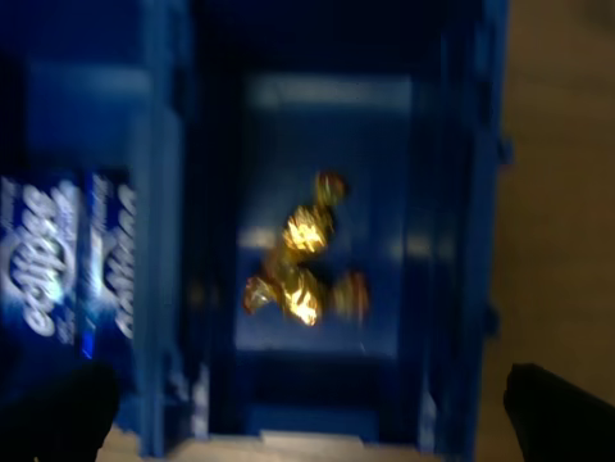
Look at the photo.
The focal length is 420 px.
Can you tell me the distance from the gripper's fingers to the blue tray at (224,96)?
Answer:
11.6cm
